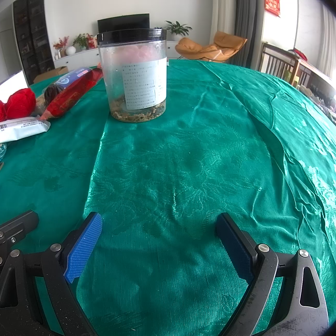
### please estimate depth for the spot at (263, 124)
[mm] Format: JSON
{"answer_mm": 181}

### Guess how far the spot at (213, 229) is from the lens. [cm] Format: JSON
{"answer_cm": 10.3}

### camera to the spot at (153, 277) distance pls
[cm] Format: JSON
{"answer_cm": 8.1}

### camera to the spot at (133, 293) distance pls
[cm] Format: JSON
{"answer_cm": 7.3}

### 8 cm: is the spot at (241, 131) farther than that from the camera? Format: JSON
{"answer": true}

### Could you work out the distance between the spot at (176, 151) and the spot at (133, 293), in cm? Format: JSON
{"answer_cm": 12.4}

